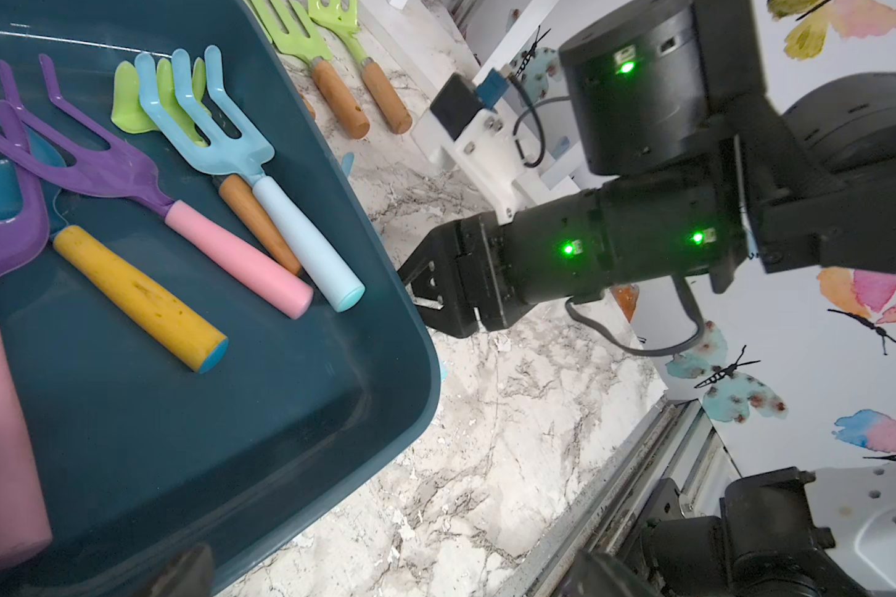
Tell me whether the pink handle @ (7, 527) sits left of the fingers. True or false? True
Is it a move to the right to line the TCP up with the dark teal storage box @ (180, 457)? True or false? False
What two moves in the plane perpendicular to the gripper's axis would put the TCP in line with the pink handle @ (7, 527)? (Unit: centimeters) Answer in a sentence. The in-plane displacement from the gripper axis to the pink handle @ (7, 527) amounts to 15.2 centimeters to the left and 5.1 centimeters down.
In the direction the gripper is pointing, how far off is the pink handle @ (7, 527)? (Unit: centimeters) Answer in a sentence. In the gripper's forward direction, the gap from the tips to the pink handle @ (7, 527) measures 5.2 centimeters.
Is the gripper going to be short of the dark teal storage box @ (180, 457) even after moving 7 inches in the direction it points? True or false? False
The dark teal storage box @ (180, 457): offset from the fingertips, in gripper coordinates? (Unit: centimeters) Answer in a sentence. In the end effector's own frame, reaching the dark teal storage box @ (180, 457) takes a move of 11.5 centimeters to the left, 7.2 centimeters down and 11.2 centimeters forward.
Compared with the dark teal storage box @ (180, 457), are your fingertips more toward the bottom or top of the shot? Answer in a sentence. The fingertips are closer to the bottom edge than the dark teal storage box @ (180, 457).
